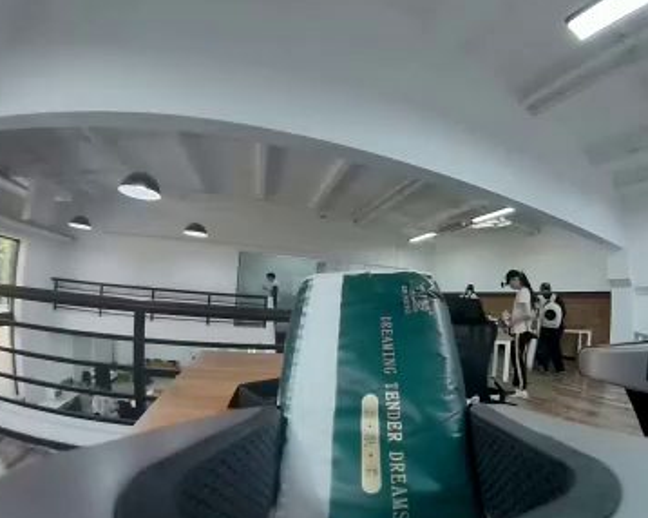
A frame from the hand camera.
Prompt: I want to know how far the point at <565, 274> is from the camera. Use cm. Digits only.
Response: 395.3

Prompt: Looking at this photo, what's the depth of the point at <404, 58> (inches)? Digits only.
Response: 84.4

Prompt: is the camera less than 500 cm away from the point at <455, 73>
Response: Yes

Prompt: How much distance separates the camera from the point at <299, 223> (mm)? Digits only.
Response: 7419

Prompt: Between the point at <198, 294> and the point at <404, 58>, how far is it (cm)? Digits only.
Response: 666.9

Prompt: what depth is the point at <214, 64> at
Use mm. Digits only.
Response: 1743

